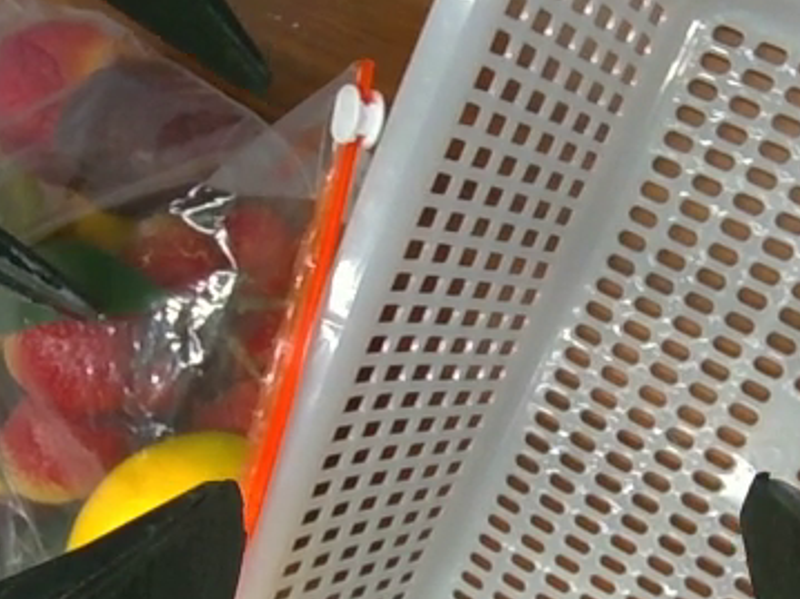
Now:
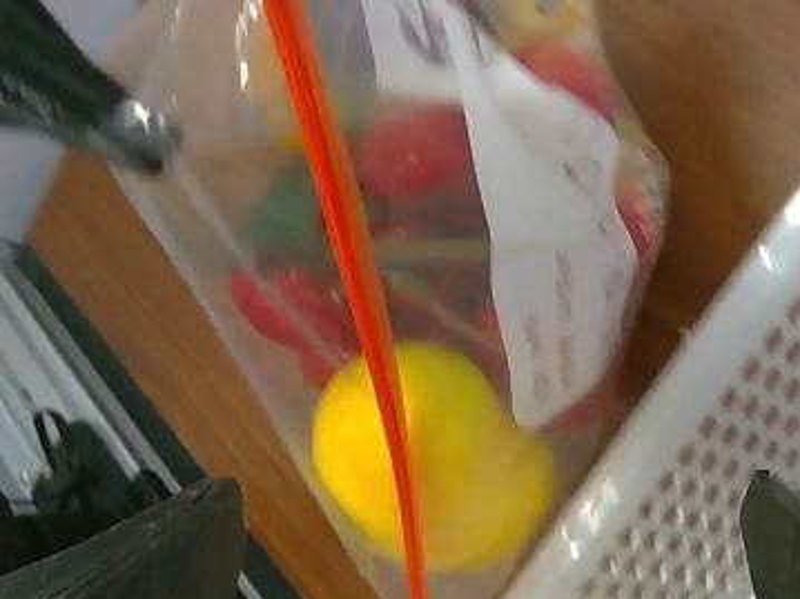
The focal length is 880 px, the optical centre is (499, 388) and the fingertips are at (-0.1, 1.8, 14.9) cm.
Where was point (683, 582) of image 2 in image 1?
[467, 353]
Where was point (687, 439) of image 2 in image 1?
[422, 203]
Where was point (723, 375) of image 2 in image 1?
[443, 129]
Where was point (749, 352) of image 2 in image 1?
[465, 99]
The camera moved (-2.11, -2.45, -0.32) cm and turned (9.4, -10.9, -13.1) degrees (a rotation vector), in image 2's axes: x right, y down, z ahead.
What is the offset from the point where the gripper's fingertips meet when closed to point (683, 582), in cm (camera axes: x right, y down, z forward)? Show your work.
In image 1: (467, 353)
Lens distortion: small
Without the rotation = (467, 353) rotated by (-9.4, 10.9, 13.1) degrees = (627, 510)
Shift in y = 510 - 582 = -72 px
Pixels from centre = 510 - 388 = 122 px
Depth = (focal length * move down - pixels from centre * move ahead) / shift = (880 * (-2.45) - 122 * (-0.32)) / (-72) = (-2156 - (-39.04)) / (-72) = -2116.96 / (-72) = 29.4 cm
Right of the camera = (x - centre x) * depth / focal length = (683 - 499) * 29.4 / 880 = 6.1 cm
Down from the camera = (y - centre y) * depth / focal length = (582 - 388) * 29.4 / 880 = 6.5 cm
From the fingertips = (right, down, depth) - fingertips = (6.1, 6.5, 29.4) - (-0.1, 1.8, 14.9) = (6.2, 4.7, 14.5) cm
Is that point where the fingertips would close? no
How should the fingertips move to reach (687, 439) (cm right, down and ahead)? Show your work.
In image 1: (422, 203)
Lens distortion: small
Without the rotation = (422, 203) rotated by (-9.4, 10.9, 13.1) degrees = (616, 355)
Shift in y = 355 - 439 = -84 px
Pixels from centre = 355 - 388 = -33 px
Depth = (focal length * move down - pixels from centre * move ahead) / shift = (880 * (-2.45) - (-33) * (-0.32)) / (-84) = (-2156 - 10.56) / (-84) = -2166.56 / (-84) = 25.8 cm
Right of the camera = (x - centre x) * depth / focal length = (687 - 499) * 25.8 / 880 = 5.5 cm
Down from the camera = (y - centre y) * depth / focal length = (439 - 388) * 25.8 / 880 = 1.5 cm
From the fingertips = (right, down, depth) - fingertips = (5.5, 1.5, 25.8) - (-0.1, 1.8, 14.9) = (5.6, -0.3, 10.9) cm
Is that point where the fingertips would close? no
